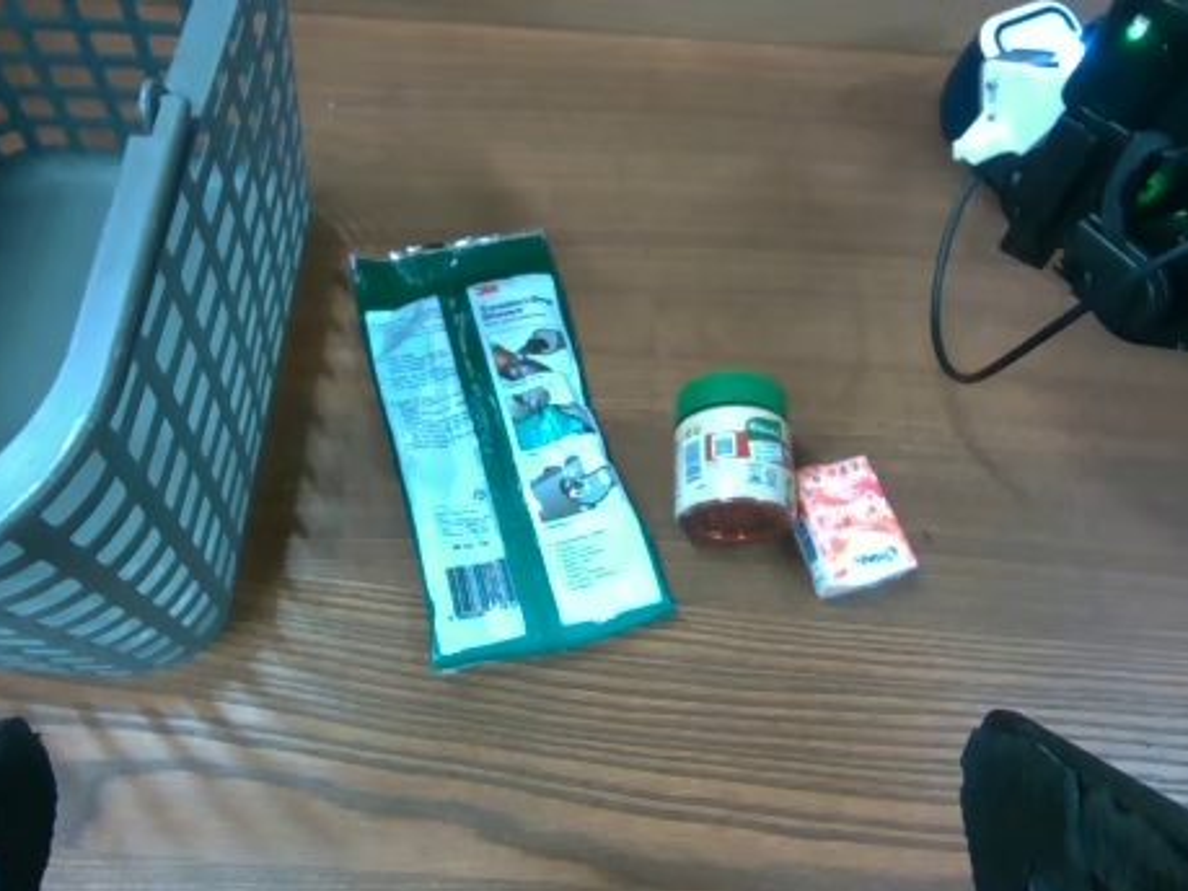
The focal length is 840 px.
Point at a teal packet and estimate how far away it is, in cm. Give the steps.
Location: (534, 545)
Edges: (399, 466), (596, 424)
Size in the image = √((596 - 399)² + (466 - 424)²) = 201 px
Actual size ≈ 12.3 cm
Depth = focal length · actual size / size in the image = 840 · 12.3 / 201 = 51.4 cm
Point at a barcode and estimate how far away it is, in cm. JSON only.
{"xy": [482, 586], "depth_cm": 47.3}
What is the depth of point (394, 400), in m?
0.53
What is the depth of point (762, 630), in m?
0.48
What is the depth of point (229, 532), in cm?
42.4
